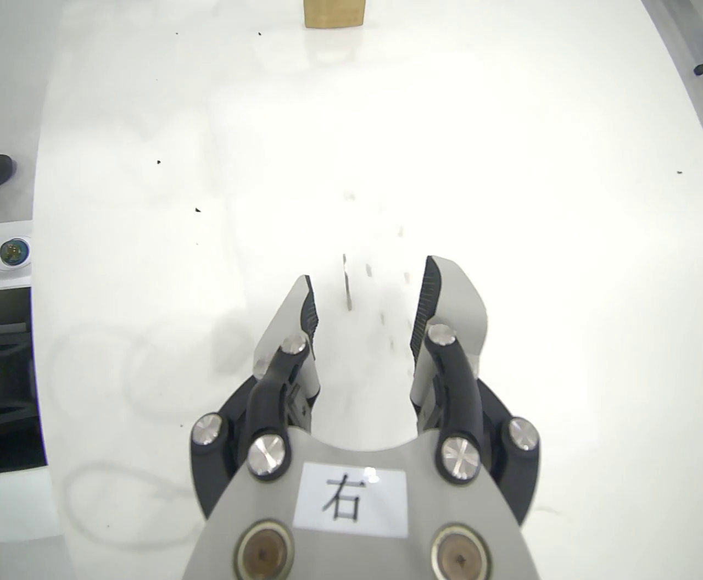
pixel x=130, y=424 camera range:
14.4 cm
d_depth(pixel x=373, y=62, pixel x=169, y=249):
2.7 cm
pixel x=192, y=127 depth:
17.5 cm
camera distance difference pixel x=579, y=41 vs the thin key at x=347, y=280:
4.7 cm
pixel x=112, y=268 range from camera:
15.8 cm
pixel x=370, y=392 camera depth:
15.5 cm
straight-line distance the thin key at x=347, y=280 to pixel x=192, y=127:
15.3 cm
